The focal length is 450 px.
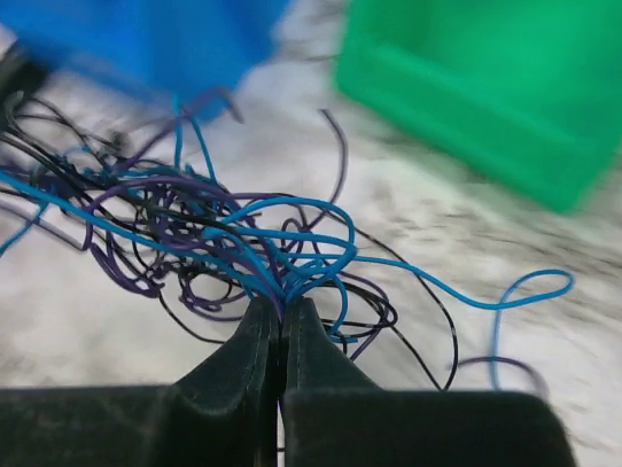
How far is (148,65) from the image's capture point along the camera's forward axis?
0.681ft

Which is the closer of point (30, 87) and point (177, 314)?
point (177, 314)

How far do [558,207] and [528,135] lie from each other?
0.030 metres

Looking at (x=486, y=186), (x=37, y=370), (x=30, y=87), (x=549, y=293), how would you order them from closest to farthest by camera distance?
(x=549, y=293) → (x=486, y=186) → (x=37, y=370) → (x=30, y=87)

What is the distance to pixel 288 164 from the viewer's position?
9.56 inches

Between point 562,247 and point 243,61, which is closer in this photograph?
point 562,247

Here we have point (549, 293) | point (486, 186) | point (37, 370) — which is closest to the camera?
point (549, 293)

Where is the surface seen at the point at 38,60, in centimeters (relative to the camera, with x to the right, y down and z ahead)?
(-18.0, -11.4, 29.6)

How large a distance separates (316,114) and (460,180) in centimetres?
8.6

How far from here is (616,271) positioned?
0.623 feet

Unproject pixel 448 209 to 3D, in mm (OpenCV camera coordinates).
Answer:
(65, -11, 215)

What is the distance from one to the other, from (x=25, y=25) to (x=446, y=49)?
228 millimetres

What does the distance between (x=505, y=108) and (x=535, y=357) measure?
102mm

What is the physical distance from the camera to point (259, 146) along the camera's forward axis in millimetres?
251

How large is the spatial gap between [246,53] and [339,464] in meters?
0.255

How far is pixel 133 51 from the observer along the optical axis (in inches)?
8.50

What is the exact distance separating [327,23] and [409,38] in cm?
6.3

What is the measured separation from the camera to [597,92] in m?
0.213

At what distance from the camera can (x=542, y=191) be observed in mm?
176

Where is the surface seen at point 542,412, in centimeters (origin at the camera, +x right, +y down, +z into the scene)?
(1.7, 1.3, 3.3)

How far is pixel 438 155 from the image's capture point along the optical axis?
0.225 metres

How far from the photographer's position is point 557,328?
0.188 meters
